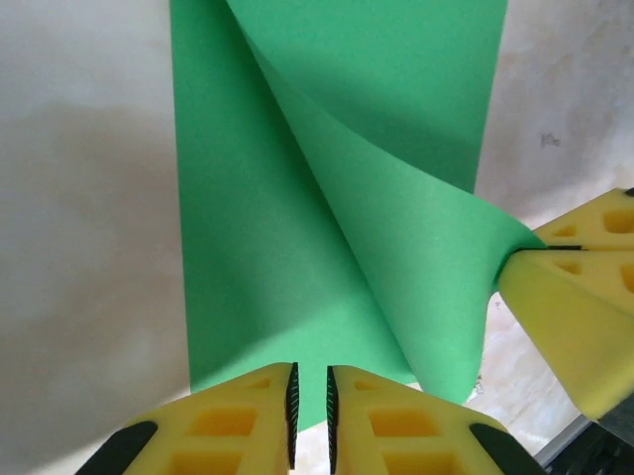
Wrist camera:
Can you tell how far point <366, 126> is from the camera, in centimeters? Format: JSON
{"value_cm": 10.1}
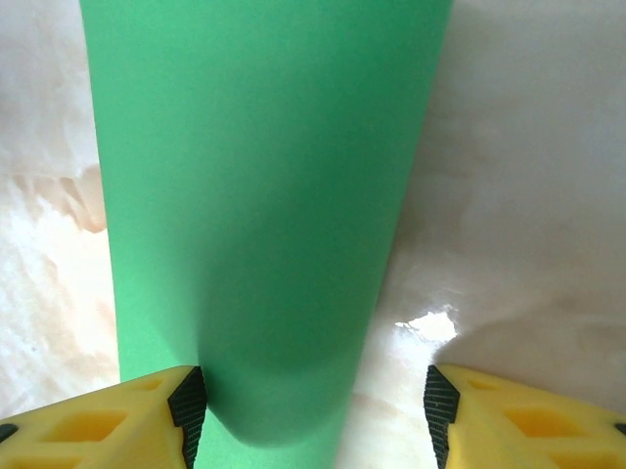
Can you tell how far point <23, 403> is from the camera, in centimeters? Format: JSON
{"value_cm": 24.8}
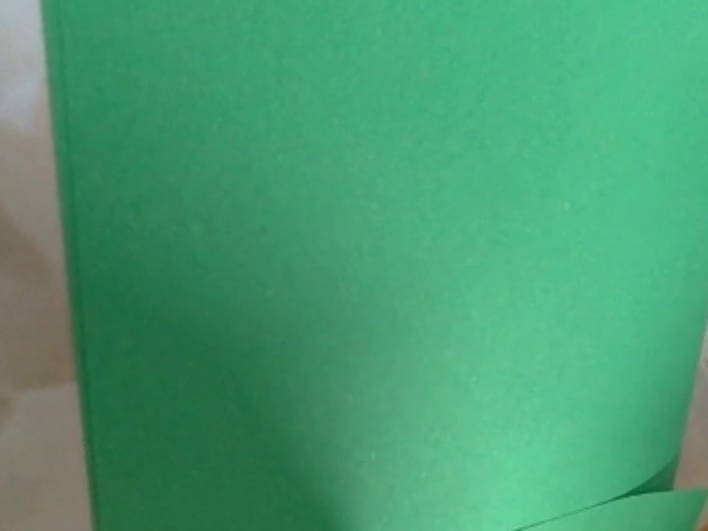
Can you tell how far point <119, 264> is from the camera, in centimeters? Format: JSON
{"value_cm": 6.5}
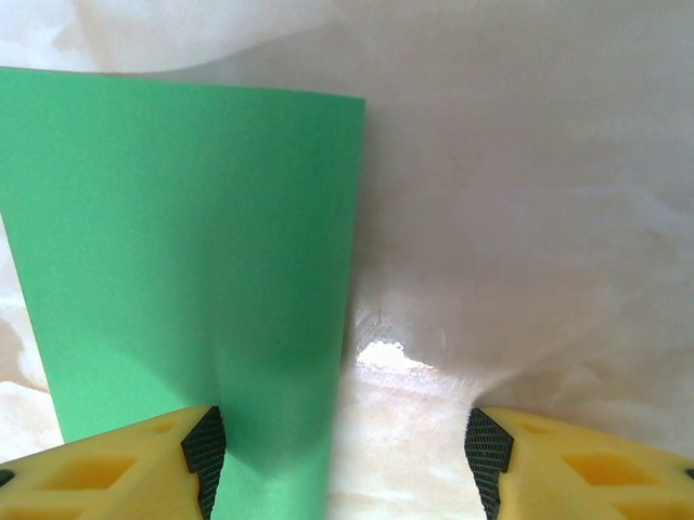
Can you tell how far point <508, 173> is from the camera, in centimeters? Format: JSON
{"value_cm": 7.2}
